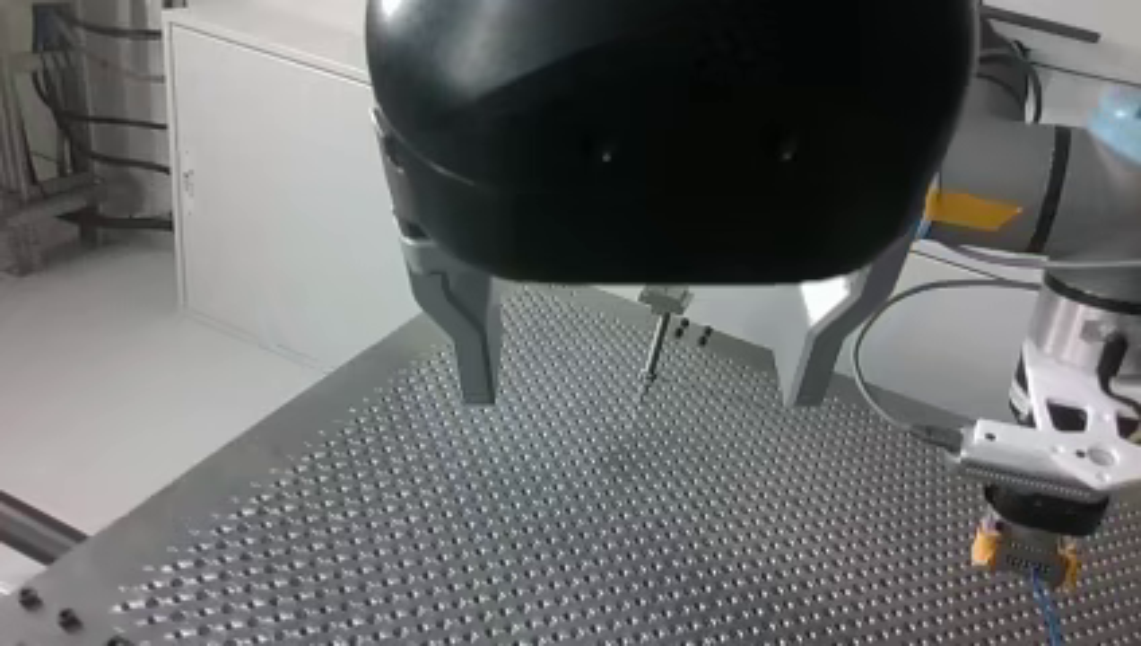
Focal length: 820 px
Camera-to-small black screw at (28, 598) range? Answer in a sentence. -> It's roughly 19.3 inches from the lens.
